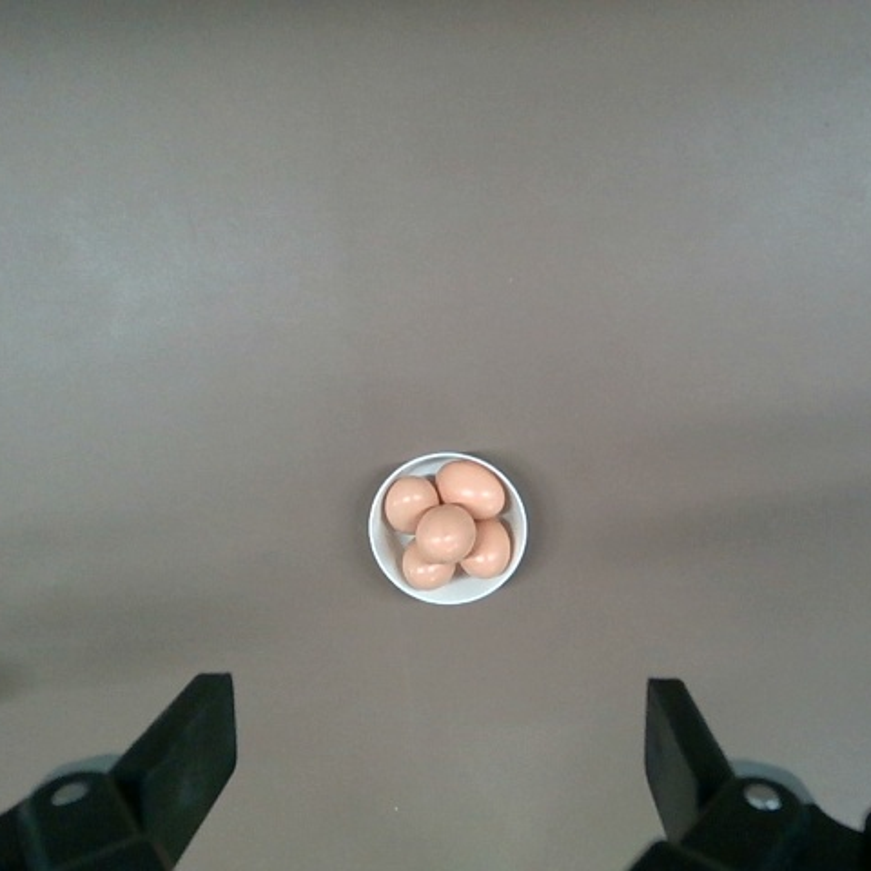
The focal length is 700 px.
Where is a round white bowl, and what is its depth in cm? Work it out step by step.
Location: (389, 543)
Opposite edges: (369, 528), (527, 528)
Apparent span = 527 - 369 = 158 px
True span ≈ 11.9 cm
Distance from the camera = focal length · true span / apparent span = 700 · 11.9 / 158 = 52.7 cm
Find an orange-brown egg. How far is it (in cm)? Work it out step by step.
Location: (490, 554)
Opposite edges: (478, 578), (500, 522)
Apparent span = √((500 - 478)² + (578 - 522)²) = 60 px
True span ≈ 4.4 cm
Distance from the camera = focal length · true span / apparent span = 700 · 4.4 / 60 = 51.3 cm
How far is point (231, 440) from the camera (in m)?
0.564
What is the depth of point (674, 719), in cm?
12.7
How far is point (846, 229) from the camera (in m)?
0.541
